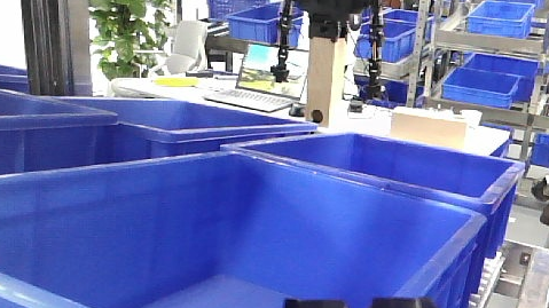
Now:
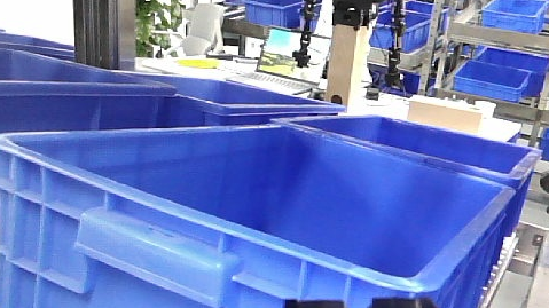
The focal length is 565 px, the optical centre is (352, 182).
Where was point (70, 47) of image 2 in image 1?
[26, 73]
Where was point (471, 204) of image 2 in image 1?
[439, 233]
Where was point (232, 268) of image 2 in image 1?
out of view
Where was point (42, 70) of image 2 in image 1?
out of view
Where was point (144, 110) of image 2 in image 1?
[82, 141]
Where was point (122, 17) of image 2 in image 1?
[74, 38]
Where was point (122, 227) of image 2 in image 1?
out of view
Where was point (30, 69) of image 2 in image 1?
out of view
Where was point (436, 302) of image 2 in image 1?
out of view
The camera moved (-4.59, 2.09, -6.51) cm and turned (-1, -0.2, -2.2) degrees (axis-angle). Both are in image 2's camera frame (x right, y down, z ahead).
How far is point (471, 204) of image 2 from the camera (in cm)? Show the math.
In image 1: (439, 233)
Lens distortion: small
With the camera's turn undone = (439, 233) rotated by (1, 0.2, 2.2) degrees = (439, 226)
Disparity in x = 439 - 471 = -32 px
Pixels from centre = 439 - 352 = 87 px
Depth = (focal length · move right - pixels from centre · move ahead) / disparity = (565 · (-4.59) - 87 · (-6.51)) / (-32) = (-2593.35 - (-566.37)) / (-32) = -2026.98 / (-32) = 63.3 cm
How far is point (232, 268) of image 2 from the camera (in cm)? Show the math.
In image 1: out of view, so can't triangulate
Depth ≈ 28.9 cm
